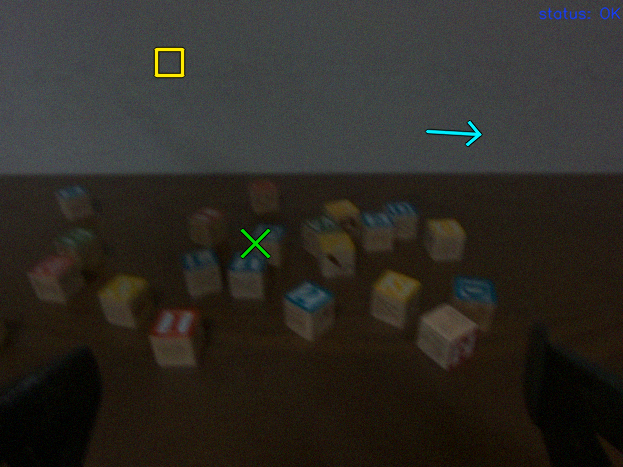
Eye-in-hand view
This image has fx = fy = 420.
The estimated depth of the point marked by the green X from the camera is 41.6cm.
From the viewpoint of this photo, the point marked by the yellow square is 55.3cm away.
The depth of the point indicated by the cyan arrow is 59.3cm.
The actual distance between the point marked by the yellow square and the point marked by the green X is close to 30.4cm.
